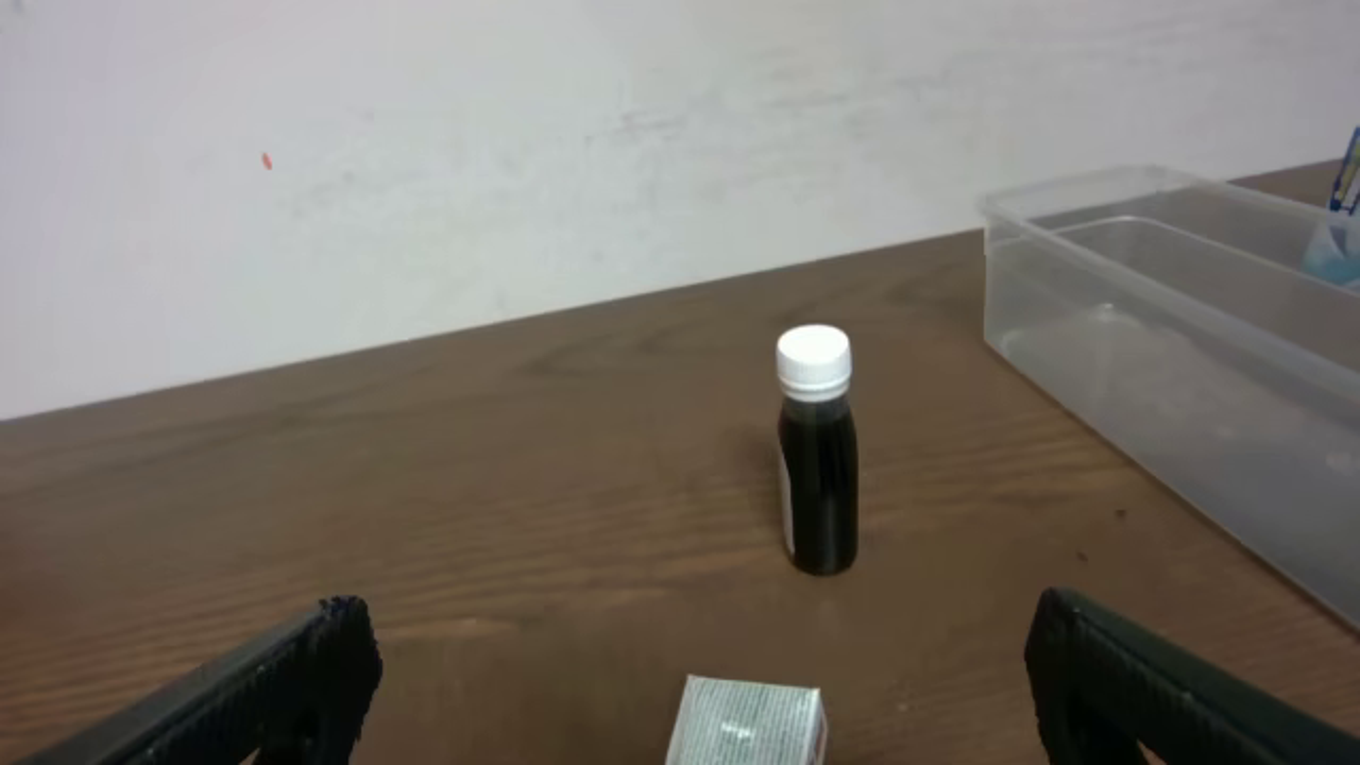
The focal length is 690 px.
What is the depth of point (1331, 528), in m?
0.256
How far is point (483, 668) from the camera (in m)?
0.302
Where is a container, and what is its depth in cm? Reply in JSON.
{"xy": [1163, 319], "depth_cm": 31.1}
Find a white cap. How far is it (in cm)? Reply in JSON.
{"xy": [814, 343], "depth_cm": 28.0}
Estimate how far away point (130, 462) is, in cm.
49.5
